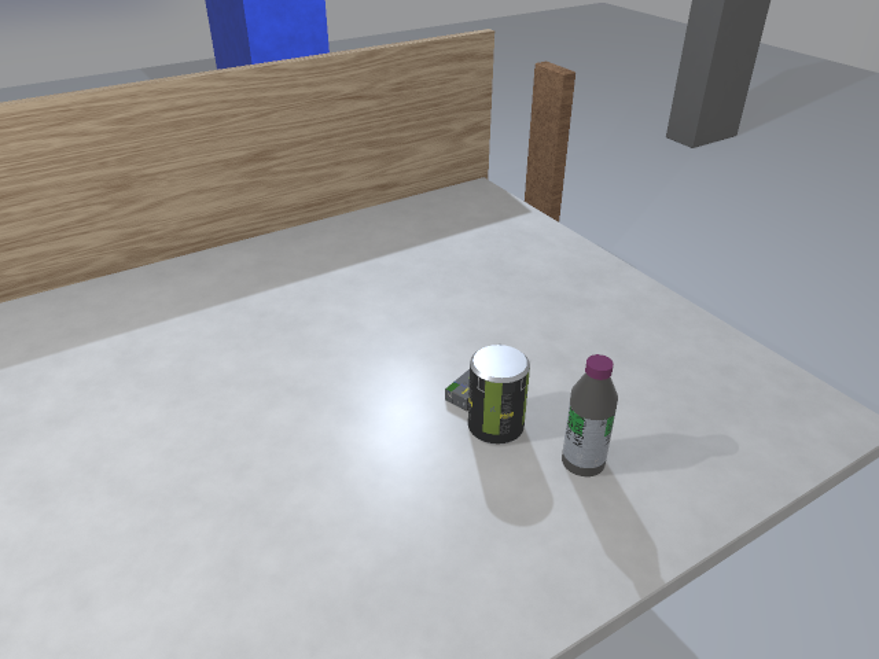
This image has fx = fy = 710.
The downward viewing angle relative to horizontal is 35 deg.
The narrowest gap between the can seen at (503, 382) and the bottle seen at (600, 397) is 5.8 cm.
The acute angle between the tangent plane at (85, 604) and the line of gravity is 90 deg.
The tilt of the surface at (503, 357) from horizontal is 0 deg.
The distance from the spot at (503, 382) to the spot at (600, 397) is 11.6 cm.
